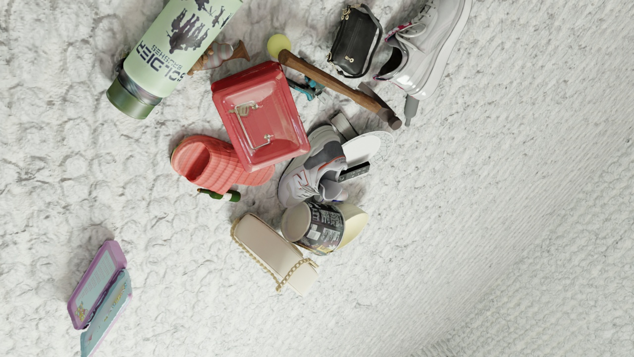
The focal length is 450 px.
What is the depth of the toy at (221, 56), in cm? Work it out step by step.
Edge pixels: (187, 72), (249, 57)
Actual span across the view ≈ 10.0 cm
Span in the image = sqrt((249 - 187)^2 + (72 - 57)^2) = 64 px
Depth = focal length * actual span / span in the image = 450 * 10.0 / 64 = 70.3 cm
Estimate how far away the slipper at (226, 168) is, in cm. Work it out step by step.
Edge pixels: (181, 140), (266, 182)
Actual span across the view ≈ 18.5 cm
Span in the image = sqrt((266 - 181)^2 + (182 - 140)^2) = 95 px
Depth = focal length * actual span / span in the image = 450 * 18.5 / 95 = 87.6 cm
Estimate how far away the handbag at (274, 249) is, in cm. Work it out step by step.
Edge pixels: (233, 222), (309, 288)
Actual span across the view ≈ 23.6 cm
Span in the image = sqrt((309 - 233)^2 + (288 - 222)^2) = 101 px
Depth = focal length * actual span / span in the image = 450 * 23.6 / 101 = 105.1 cm
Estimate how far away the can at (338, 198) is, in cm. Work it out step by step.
Edge pixels: (313, 200), (348, 192)
Actual span across the view ≈ 8.9 cm
Span in the image = sqrt((348 - 313)^2 + (200 - 192)^2) = 36 px
Depth = focal length * actual span / span in the image = 450 * 8.9 / 36 = 111.2 cm
